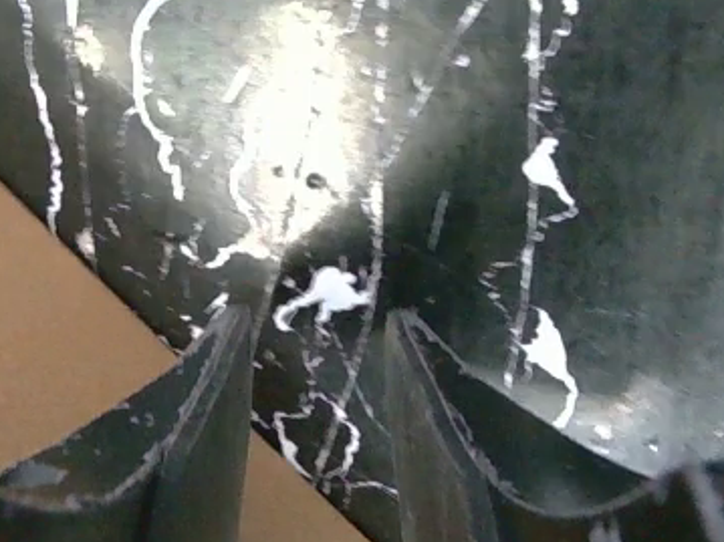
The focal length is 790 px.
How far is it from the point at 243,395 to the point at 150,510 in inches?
2.50

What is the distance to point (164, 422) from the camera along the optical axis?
90 millimetres

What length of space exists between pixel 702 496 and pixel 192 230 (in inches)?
5.29

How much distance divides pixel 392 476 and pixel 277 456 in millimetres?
25

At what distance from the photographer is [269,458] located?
17.0 cm

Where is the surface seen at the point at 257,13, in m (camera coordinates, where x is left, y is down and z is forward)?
(0.019, -0.046, 0.138)

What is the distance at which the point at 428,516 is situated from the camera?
92 mm

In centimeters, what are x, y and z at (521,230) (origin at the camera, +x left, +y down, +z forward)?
(-2.8, -0.7, 13.9)

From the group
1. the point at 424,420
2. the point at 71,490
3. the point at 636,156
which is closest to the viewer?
the point at 71,490

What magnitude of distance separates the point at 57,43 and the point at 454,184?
8.3cm

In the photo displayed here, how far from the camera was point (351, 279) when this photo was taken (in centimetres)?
15.3

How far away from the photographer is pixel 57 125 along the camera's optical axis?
15.8cm

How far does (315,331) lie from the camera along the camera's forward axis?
0.522 ft

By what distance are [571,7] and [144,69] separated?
0.08 meters

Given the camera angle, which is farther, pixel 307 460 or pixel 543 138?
pixel 307 460

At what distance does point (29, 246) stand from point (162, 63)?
1.90 inches

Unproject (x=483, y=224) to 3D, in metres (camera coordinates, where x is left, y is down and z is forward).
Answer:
(-0.021, -0.008, 0.141)

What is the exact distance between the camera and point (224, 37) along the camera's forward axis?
14.1cm

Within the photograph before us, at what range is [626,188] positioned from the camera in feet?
0.43

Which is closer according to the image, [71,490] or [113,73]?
[71,490]

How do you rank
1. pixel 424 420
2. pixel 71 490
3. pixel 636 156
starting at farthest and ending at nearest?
pixel 636 156
pixel 424 420
pixel 71 490

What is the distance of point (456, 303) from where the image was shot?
14.8 centimetres

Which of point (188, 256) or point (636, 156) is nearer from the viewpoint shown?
point (636, 156)
